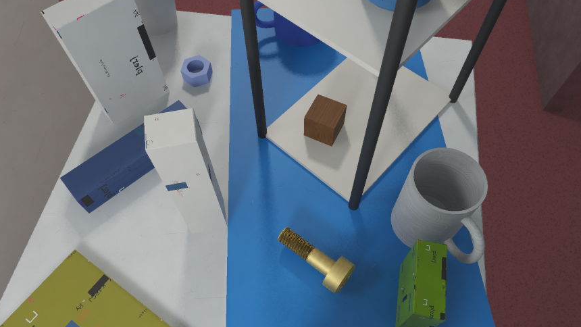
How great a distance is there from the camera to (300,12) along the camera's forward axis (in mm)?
380

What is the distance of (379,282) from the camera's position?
0.497m

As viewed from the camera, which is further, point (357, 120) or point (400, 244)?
point (357, 120)

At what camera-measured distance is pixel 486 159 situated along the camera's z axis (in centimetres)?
159.7

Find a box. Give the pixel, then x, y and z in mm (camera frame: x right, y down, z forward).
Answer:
(186, 168), at (-95, 5, 402)

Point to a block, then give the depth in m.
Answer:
(324,119), 0.553 m

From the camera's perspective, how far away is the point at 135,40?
0.537 m

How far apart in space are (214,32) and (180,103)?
0.175m

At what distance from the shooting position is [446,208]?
537mm

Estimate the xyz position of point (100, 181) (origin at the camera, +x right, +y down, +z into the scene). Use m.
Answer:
(-0.225, 0.021, 0.526)

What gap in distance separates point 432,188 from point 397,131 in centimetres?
9.9

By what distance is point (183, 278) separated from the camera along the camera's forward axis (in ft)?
1.649

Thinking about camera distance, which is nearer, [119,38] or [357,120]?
[119,38]

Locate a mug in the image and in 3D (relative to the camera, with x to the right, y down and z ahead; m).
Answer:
(445, 190), at (0.181, 0.032, 0.519)

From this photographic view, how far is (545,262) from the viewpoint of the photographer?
1.405 meters

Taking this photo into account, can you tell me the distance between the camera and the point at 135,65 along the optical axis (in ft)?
1.850

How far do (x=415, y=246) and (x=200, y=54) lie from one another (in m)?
0.429

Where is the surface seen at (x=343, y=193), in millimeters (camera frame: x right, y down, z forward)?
(65, 37, 547)

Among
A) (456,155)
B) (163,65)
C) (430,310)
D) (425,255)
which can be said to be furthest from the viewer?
(163,65)

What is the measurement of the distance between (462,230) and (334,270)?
0.172 m
